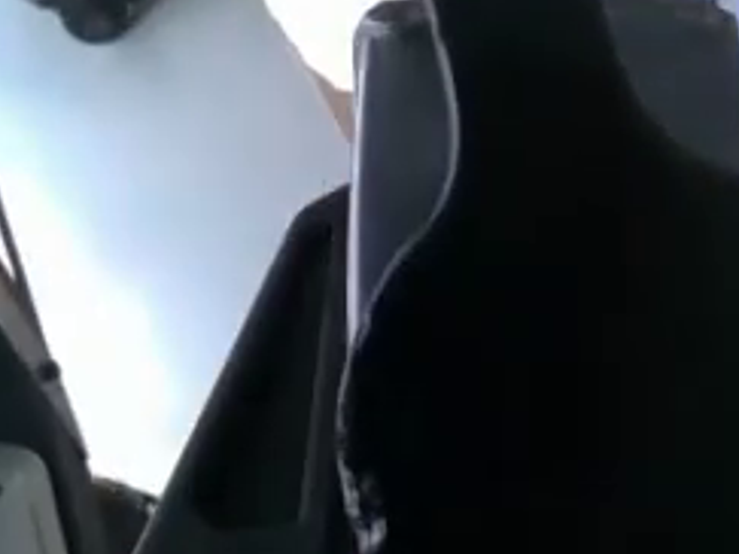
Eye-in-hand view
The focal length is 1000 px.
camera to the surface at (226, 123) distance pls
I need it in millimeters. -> 1779 mm.
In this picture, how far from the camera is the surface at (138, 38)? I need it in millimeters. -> 2028 mm.
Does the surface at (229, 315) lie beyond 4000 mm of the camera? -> No.
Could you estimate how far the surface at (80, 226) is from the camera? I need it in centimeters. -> 187.3 cm.
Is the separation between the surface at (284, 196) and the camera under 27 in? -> No.
